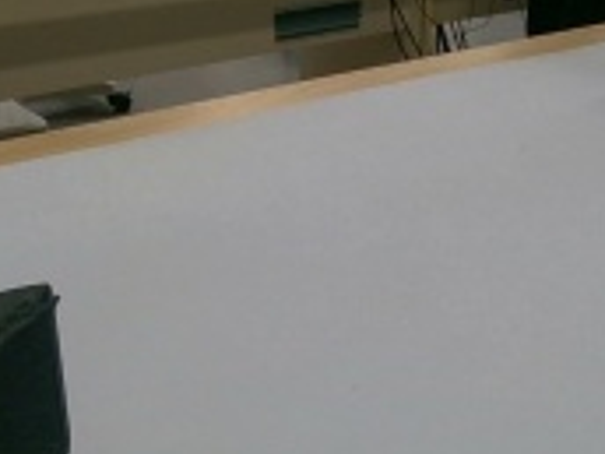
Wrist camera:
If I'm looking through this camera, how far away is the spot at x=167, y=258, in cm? approximately 34.5 centimeters
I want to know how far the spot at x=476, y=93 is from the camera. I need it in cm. approximately 52.7 centimeters
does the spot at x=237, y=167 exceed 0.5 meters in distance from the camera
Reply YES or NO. NO
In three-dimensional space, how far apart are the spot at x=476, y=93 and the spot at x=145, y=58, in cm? approximately 113.6 centimeters
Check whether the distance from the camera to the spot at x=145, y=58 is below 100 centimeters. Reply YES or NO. NO
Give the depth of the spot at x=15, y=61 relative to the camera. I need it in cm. approximately 144.0 centimeters
